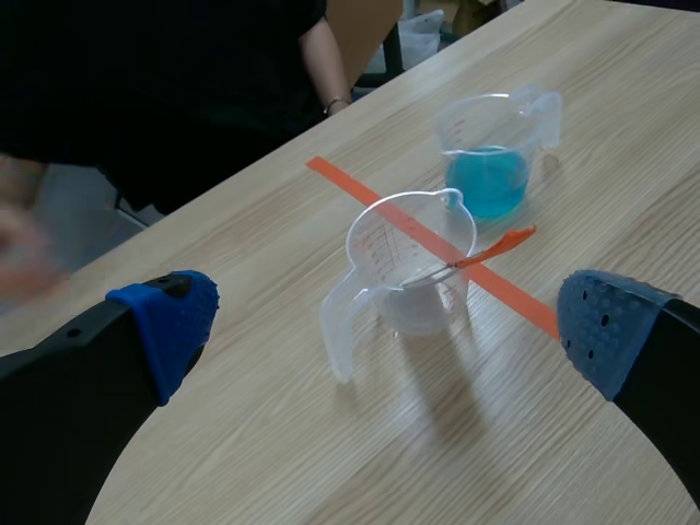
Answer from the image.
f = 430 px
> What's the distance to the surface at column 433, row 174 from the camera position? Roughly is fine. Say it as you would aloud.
Forty-seven centimetres.
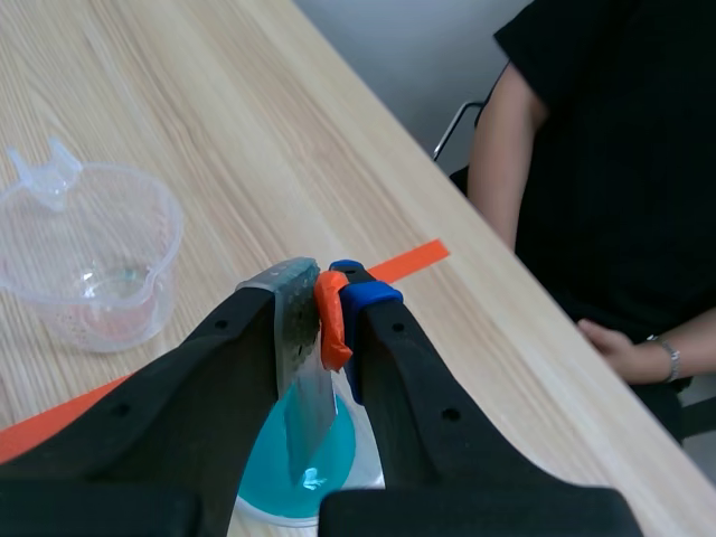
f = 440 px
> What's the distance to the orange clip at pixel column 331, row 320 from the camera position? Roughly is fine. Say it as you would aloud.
Eleven centimetres.
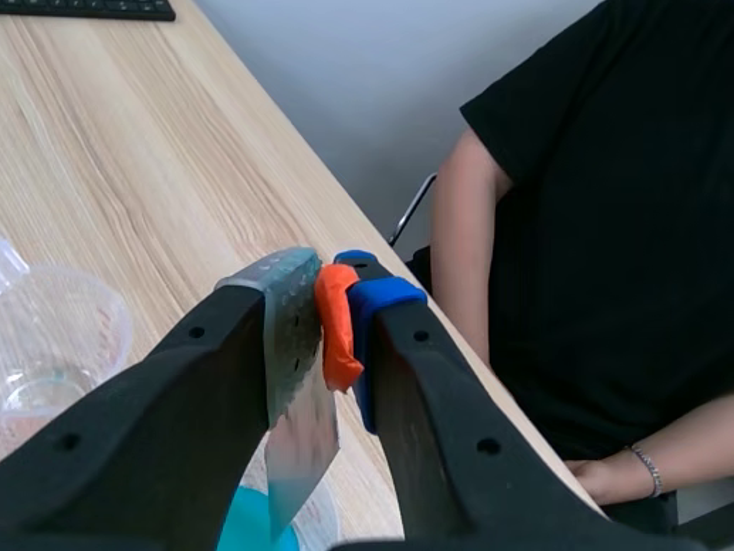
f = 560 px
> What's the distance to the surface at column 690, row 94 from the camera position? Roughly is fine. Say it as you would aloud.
Fifty-five centimetres.
